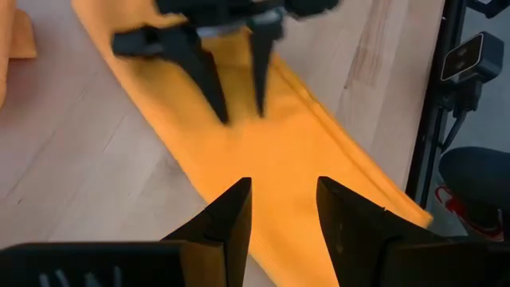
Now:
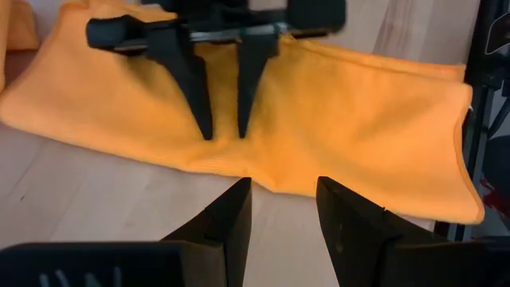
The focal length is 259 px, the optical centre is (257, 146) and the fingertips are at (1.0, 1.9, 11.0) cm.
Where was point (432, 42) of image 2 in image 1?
[398, 68]
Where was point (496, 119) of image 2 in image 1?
[449, 136]
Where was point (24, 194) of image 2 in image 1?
[21, 198]
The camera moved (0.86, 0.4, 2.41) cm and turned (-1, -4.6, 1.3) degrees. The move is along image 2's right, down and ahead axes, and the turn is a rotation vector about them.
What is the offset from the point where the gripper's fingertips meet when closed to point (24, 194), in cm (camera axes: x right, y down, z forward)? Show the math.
Match in image 1: (21, 198)
Lens distortion: small
Without the rotation = (21, 198) rotated by (1, 4.6, -1.3) degrees = (58, 195)
Disparity in x = 58 − 24 = 34 px
Pixels from centre = 58 − 257 = -199 px
Depth = (focal length × move right − pixels from centre × move ahead) / disparity = (259 × 0.86 − (-199) × 2.41) / 34 = (222.74 − (-479.59)) / 34 = 702.33 / 34 = 20.7 cm
Right of the camera ≈ -18.9 cm
Down from the camera ≈ 3.9 cm
Offset = (right, down, depth) − fingertips = (-18.9, 3.9, 20.7) − (1.0, 1.9, 11.0) = (-19.9, 2.0, 9.7) cm
Between the fingers? no
